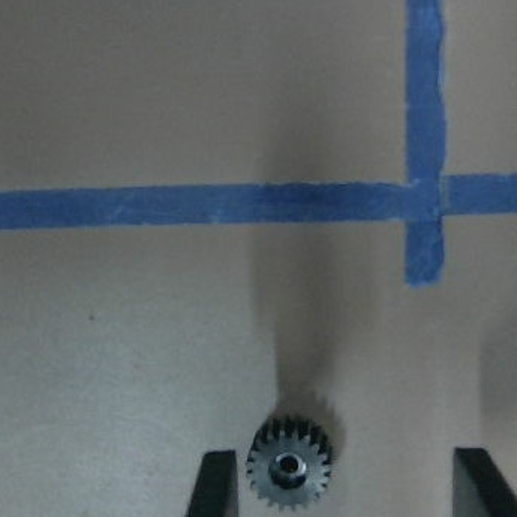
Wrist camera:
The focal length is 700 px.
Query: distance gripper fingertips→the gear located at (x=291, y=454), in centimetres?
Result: 2.3 cm
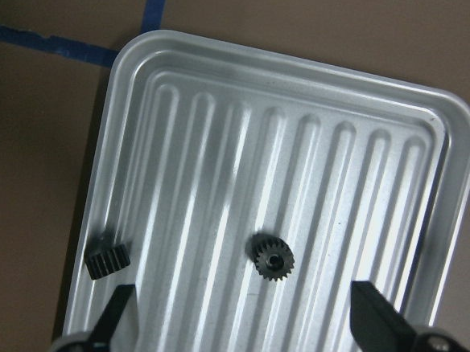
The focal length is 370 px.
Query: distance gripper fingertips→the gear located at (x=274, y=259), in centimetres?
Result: 5.4 cm
